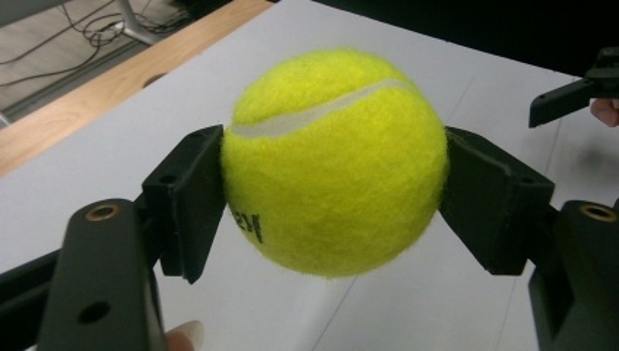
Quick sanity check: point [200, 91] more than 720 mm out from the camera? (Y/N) N
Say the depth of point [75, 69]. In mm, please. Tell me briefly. Estimated at 1595 mm.
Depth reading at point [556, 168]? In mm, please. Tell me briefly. Its depth is about 278 mm.
